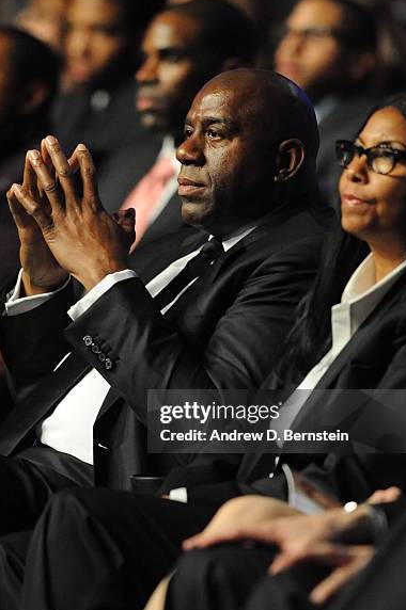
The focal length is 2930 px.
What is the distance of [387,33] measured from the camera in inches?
418

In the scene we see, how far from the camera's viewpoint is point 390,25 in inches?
425

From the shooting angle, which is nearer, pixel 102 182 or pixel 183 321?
pixel 183 321

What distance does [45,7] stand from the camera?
1275 centimetres

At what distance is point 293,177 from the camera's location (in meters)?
5.89

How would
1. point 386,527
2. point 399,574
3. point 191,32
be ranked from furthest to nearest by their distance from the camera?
point 191,32
point 386,527
point 399,574

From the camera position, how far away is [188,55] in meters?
8.74

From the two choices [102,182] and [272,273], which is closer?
[272,273]

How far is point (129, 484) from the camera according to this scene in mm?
5460

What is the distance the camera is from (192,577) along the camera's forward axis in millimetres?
3657

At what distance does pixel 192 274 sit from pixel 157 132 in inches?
111

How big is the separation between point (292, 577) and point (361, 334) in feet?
4.45

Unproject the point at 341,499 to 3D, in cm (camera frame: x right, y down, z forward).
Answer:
(21, 30, 445)

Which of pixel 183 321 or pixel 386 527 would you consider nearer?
pixel 386 527

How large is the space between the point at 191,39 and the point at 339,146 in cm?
359

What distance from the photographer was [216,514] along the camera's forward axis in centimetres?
452

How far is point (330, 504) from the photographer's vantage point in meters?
4.32

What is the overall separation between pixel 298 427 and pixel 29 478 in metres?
0.82

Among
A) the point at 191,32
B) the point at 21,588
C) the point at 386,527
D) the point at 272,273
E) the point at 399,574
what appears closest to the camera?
the point at 399,574

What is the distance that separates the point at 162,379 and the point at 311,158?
0.81m

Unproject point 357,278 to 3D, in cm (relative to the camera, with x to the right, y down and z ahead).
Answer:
(27, -5, 509)

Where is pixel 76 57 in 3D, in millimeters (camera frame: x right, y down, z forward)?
(-496, -973, 11502)

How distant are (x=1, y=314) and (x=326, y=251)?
1.17 meters
